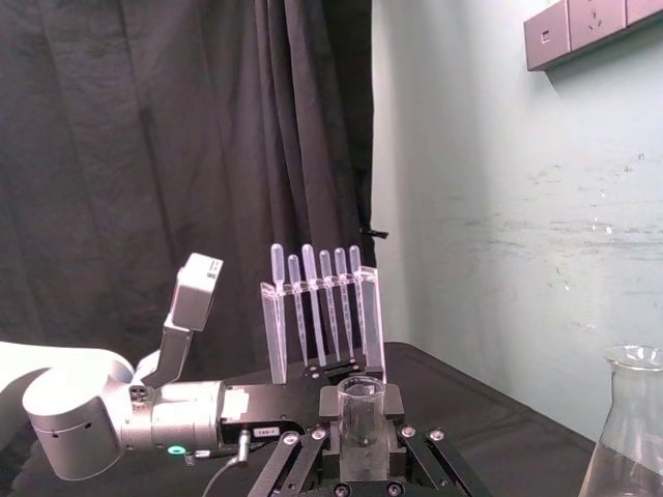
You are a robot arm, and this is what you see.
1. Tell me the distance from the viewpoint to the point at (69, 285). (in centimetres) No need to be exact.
Depth: 111 cm.
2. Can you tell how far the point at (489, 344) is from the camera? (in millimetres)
1032 mm.
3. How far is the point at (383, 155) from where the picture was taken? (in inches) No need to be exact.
The depth is 54 in.
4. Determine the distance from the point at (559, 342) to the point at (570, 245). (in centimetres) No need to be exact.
20 cm
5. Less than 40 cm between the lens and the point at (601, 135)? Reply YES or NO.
NO
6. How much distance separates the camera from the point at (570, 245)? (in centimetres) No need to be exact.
Roughly 77 cm from the viewpoint.
